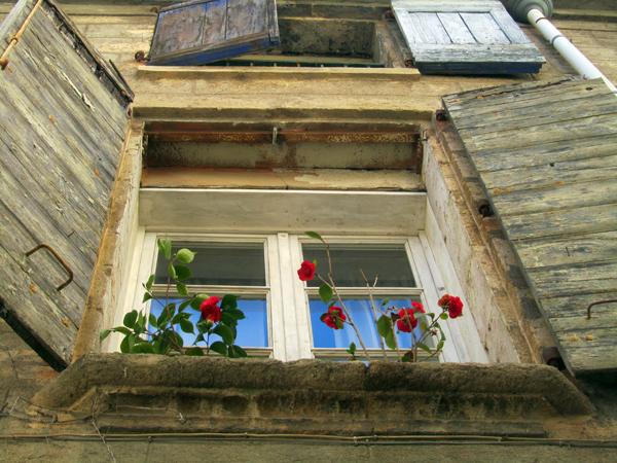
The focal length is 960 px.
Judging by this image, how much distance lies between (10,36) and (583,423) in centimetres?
278

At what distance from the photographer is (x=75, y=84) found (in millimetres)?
4535

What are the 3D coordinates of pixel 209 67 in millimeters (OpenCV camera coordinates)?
(-661, -1093, 6414)

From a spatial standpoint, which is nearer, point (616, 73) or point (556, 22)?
point (616, 73)

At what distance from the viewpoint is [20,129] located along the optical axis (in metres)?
3.66

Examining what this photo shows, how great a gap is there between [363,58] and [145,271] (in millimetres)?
3908

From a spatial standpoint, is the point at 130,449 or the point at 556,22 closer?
the point at 130,449

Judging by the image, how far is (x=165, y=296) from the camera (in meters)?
4.38

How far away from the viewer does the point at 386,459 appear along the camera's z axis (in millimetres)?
2809

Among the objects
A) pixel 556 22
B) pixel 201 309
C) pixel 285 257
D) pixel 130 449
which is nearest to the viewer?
pixel 130 449

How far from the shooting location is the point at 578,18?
810 cm

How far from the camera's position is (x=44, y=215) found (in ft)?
11.1

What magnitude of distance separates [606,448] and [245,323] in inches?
69.4

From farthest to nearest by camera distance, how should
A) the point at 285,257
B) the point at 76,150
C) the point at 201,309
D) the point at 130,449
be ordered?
the point at 285,257
the point at 76,150
the point at 201,309
the point at 130,449

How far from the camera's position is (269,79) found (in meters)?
6.22

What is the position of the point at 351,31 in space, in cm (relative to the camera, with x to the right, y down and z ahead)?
(35, -163, 785)

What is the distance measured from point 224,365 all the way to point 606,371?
122 centimetres

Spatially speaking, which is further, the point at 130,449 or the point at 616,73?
the point at 616,73

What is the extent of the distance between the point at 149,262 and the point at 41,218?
133cm

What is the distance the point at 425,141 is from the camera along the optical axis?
5.36 metres

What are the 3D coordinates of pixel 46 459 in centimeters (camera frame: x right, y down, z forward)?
(-74, 64, 271)

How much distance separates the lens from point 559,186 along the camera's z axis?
4.16 meters

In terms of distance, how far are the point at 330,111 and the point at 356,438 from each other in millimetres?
2990
